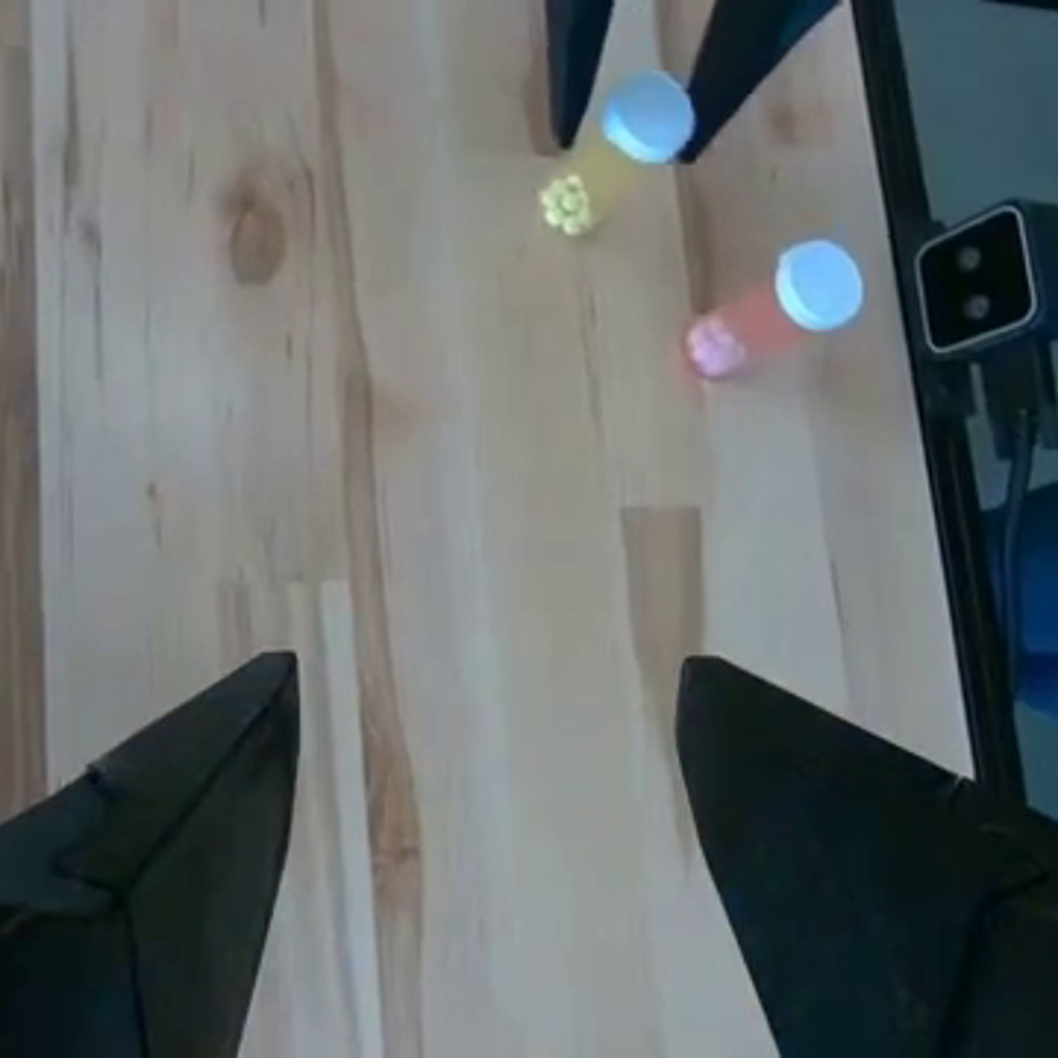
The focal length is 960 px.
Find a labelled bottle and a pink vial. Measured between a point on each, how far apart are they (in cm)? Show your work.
Labelled bottle: at (645, 127), depth ≈ 27.6 cm
Pink vial: at (809, 304), depth ≈ 28.4 cm
Offset in the image plane ≈ 7.1 cm
Depth offset = 28.4 − 27.6 = 0.8 cm
Total distance = √(offset in the image plane² + depth offset²) = √(7.1² + 0.8²) = 7.1 cm
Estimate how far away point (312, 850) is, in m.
0.280
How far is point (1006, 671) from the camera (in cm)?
36.0
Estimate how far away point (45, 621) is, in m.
0.267
